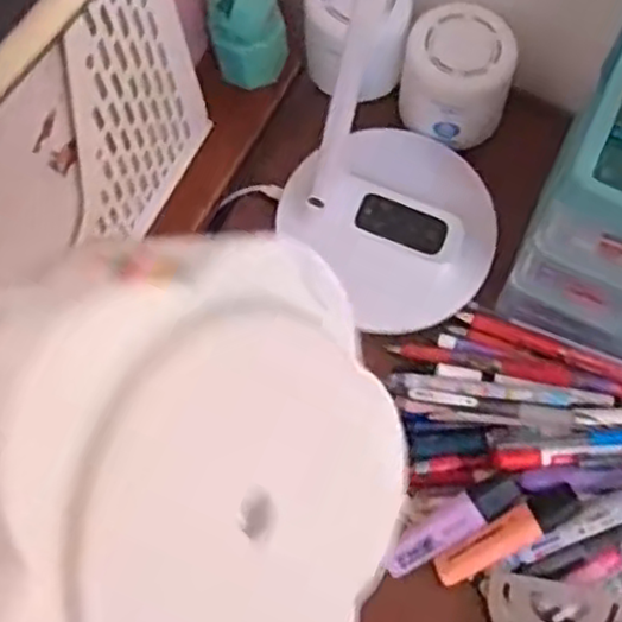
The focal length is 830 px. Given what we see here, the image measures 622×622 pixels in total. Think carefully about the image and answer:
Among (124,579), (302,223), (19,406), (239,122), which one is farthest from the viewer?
(239,122)

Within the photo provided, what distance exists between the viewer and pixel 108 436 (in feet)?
0.64

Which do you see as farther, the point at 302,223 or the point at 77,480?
the point at 302,223

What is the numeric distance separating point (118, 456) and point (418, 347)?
447mm

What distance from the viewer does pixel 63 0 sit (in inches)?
14.12

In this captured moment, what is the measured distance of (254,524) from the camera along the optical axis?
0.756ft

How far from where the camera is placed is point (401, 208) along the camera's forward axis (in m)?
0.63

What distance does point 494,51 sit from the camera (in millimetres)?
611

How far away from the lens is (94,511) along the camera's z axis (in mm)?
194

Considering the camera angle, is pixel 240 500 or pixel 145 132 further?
pixel 145 132

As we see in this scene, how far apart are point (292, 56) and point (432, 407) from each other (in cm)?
32.0

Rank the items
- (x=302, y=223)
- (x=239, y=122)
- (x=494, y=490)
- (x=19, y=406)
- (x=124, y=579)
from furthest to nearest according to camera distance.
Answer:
(x=239, y=122), (x=302, y=223), (x=494, y=490), (x=124, y=579), (x=19, y=406)

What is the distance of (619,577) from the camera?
1.880 feet

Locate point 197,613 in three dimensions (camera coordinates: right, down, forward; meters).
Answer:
(-0.028, 0.075, 0.220)

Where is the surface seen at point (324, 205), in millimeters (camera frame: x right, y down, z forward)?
(10, -80, 624)

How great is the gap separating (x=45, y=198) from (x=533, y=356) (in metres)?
0.35

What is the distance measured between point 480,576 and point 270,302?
40.7 centimetres

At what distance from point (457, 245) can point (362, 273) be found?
75mm

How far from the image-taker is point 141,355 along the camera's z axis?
20.0 centimetres

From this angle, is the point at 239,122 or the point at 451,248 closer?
the point at 451,248

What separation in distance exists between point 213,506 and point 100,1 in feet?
1.10

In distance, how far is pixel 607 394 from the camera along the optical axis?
23.07 inches

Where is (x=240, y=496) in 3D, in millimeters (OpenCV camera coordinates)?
(-18, 48, 226)
